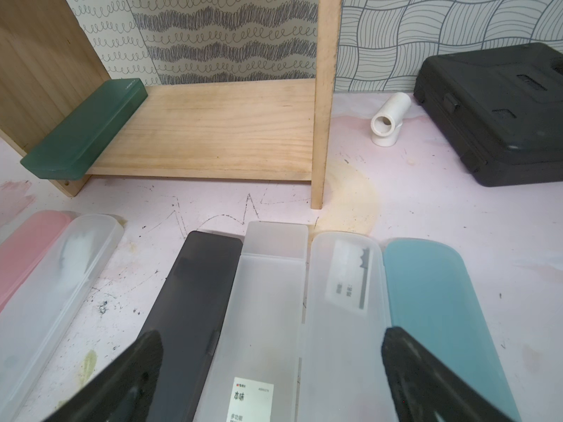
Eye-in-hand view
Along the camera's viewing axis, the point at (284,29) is 44.4 centimetres out.
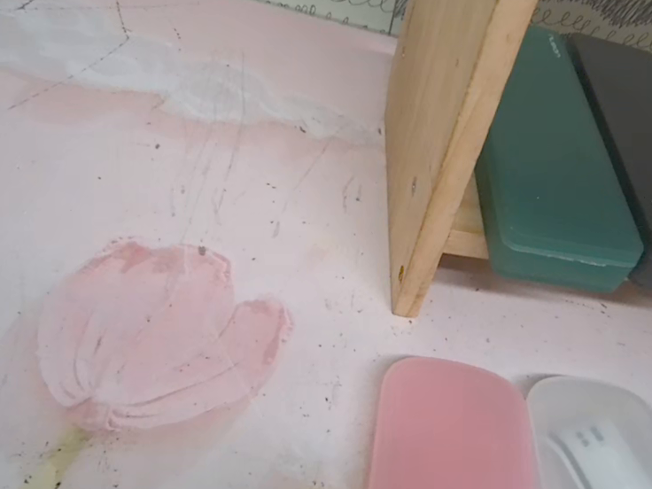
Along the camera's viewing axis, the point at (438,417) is 27.1 centimetres out.
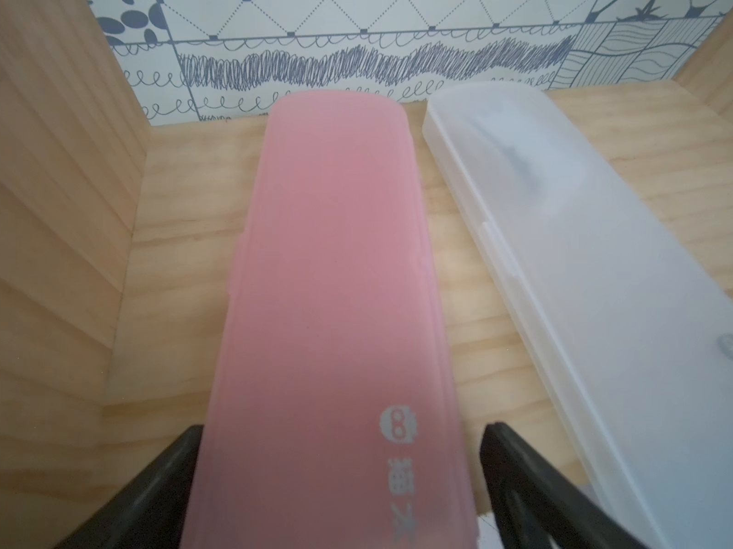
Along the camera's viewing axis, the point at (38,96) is 8.8 centimetres out.
